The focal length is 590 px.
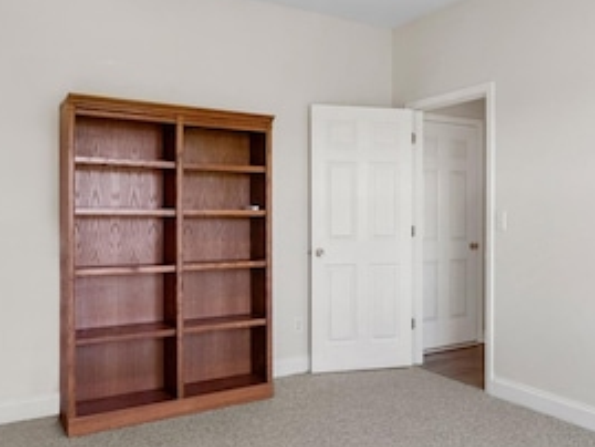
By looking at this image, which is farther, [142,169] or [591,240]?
[142,169]

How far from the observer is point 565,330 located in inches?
129

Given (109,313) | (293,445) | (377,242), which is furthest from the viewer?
(377,242)

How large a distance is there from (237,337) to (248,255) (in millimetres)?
565

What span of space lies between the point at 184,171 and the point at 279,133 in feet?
2.76

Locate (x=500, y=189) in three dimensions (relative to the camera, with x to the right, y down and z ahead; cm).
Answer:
(134, -22, 370)

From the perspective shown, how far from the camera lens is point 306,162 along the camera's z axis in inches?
172

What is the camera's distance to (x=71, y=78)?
11.9 feet

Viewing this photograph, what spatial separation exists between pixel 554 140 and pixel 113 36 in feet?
9.04

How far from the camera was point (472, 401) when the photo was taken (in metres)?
3.63

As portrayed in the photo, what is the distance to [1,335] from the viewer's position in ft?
11.4

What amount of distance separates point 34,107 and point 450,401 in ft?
10.0

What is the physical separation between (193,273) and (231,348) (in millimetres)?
579

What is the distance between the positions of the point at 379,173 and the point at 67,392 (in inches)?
98.8

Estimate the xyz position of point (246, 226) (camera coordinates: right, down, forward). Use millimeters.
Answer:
(-328, 22, 4120)

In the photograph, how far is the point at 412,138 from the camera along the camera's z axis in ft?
14.7

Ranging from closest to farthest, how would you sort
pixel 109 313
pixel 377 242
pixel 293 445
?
pixel 293 445, pixel 109 313, pixel 377 242

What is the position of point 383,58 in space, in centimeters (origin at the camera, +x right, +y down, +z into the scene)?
(73, -135, 475)

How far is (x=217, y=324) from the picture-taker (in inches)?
148

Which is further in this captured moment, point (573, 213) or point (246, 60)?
point (246, 60)

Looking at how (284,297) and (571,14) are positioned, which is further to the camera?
(284,297)

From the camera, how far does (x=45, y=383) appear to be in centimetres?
359

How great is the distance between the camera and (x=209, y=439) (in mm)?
3145
